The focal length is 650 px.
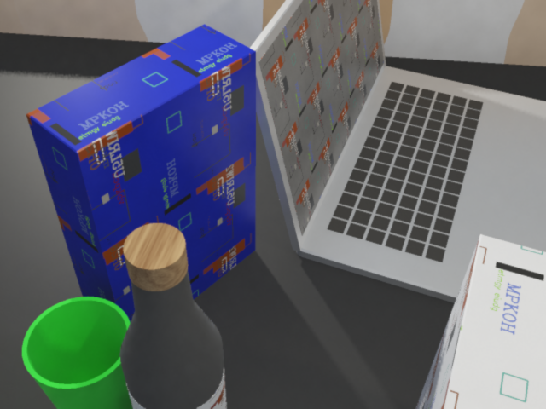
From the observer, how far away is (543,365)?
0.979 ft

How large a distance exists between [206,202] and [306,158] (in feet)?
0.412

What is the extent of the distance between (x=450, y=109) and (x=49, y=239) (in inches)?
18.29

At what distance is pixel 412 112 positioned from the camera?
0.756m

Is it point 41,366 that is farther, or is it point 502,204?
point 502,204

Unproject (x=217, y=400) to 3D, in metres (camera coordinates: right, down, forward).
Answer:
(-0.034, 0.120, 0.399)

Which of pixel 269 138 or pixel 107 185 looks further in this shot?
pixel 269 138

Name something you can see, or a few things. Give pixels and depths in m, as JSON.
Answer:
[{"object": "box", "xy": [156, 160], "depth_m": 0.443}, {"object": "bottle", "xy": [168, 329], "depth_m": 0.343}, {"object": "cup", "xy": [79, 354], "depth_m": 0.491}, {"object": "laptop", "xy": [392, 152], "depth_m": 0.705}]

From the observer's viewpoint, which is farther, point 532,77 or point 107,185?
point 532,77

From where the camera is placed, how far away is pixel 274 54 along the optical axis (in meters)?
0.513

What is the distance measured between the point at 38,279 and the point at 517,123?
0.540 m

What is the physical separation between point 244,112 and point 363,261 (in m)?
0.192

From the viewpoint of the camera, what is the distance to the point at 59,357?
0.476 metres

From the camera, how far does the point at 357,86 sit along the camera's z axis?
720mm

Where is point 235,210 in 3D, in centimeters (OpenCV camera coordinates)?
(-3.2, 0.5, 55.4)

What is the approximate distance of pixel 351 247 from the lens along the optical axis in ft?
2.000

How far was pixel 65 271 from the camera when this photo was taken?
0.598 metres

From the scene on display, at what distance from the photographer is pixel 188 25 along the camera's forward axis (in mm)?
852
